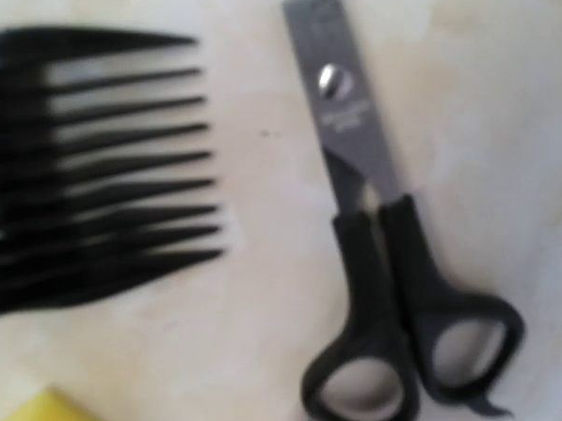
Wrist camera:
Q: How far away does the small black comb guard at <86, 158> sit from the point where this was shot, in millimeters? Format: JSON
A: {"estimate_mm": 79}
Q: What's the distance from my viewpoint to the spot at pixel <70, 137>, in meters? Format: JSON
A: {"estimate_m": 0.077}
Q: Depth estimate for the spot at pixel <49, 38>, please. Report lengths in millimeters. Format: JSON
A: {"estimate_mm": 70}
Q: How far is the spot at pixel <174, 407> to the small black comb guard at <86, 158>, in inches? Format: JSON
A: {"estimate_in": 2.5}
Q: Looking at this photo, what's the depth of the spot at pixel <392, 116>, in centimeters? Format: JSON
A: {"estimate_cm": 8.6}
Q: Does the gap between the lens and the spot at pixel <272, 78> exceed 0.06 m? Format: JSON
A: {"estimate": true}
